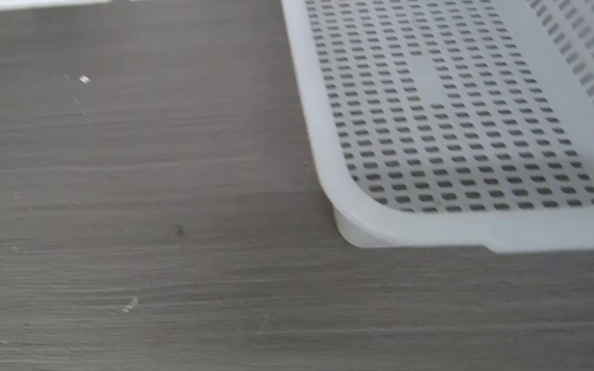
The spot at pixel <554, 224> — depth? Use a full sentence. Along the camera's viewing axis, the spot at pixel <554, 224> is 188 mm out.
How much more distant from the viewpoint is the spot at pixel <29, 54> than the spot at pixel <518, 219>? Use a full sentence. How much farther the spot at pixel <29, 54> is than the spot at pixel <518, 219> from the camera: 148 mm.
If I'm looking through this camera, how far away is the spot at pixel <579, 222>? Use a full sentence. The distance from the camera to the spot at pixel <579, 222> is 191 mm.
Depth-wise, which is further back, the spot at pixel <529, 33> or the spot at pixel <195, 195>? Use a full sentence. When the spot at pixel <529, 33> and the spot at pixel <195, 195> are compared by camera distance, the farther is the spot at pixel <529, 33>.
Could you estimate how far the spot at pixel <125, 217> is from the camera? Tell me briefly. The depth of the spot at pixel <125, 217> is 266 mm.
